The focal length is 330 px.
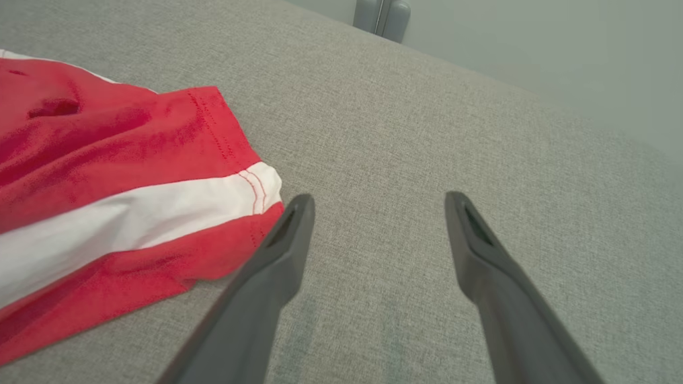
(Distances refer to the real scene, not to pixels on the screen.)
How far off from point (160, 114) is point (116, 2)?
0.173 meters

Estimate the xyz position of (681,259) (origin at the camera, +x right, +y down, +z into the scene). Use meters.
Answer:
(0.280, 0.057, 0.246)

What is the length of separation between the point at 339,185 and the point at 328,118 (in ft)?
0.196

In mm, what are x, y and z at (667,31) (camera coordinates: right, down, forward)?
(540, -265, 478)

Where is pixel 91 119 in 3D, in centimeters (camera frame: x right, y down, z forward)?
(-12.6, -3.7, 17.1)

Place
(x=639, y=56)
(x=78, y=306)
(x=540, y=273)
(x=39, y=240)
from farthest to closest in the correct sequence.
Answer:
(x=639, y=56) → (x=540, y=273) → (x=78, y=306) → (x=39, y=240)

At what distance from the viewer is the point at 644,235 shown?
0.250 metres

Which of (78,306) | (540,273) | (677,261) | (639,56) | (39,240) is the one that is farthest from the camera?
(639,56)

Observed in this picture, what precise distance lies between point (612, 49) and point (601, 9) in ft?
0.278

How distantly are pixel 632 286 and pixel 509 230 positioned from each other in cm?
10.3

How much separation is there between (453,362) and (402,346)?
30mm

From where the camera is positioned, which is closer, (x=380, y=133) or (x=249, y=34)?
(x=380, y=133)

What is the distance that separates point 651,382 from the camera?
194mm

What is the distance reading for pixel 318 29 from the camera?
12.34 inches

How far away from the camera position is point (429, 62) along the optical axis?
1.032 feet

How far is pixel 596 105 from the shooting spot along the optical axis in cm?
62.3

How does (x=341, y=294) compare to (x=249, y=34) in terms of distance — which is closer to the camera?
(x=341, y=294)

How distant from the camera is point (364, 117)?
258 mm

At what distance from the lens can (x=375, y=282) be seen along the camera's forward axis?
196 mm

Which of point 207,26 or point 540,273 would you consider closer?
point 540,273

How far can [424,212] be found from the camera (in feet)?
0.733

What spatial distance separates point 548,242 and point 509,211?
0.034 m

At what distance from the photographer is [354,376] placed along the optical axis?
174 mm
